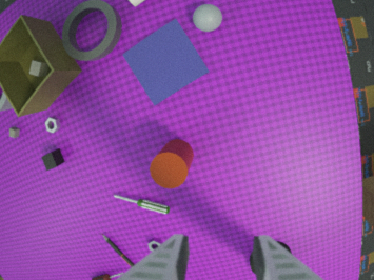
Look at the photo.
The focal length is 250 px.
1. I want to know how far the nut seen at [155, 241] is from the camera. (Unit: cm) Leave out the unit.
44.9
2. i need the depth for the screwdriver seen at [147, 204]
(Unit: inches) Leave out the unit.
16.9
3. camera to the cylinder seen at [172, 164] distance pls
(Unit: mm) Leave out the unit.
336
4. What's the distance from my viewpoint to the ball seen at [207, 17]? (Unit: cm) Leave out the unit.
32.0
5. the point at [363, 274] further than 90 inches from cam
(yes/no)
no
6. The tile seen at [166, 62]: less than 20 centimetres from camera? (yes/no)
no
